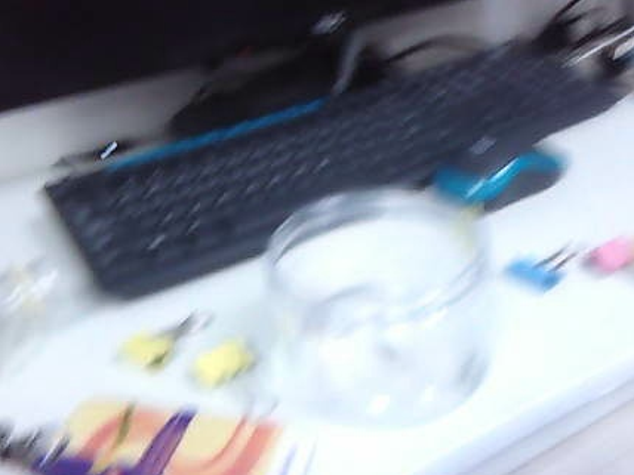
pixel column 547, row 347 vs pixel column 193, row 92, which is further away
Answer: Pixel column 193, row 92 is the more distant one.
